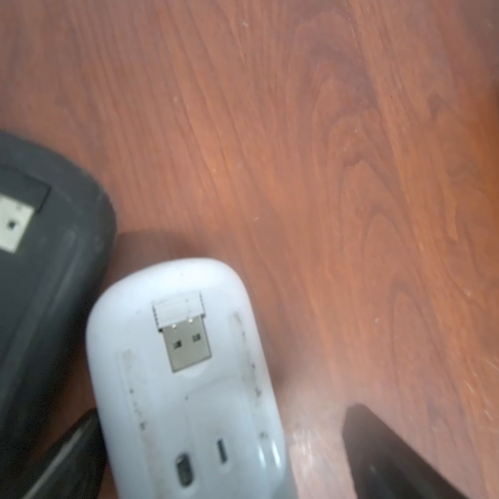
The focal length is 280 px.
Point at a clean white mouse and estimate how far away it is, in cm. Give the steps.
Pixel: (184, 394)
Opposite edges: (97, 410), (268, 372)
Size in pixels = sqrt((268 - 97)^2 + (410 - 372)^2) = 175 px
True size ≈ 5.0 cm
Depth = focal length * true size / size in pixels = 280 * 5.0 / 175 = 8.0 cm
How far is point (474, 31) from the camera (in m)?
0.167
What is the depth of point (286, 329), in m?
0.119
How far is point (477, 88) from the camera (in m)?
0.164
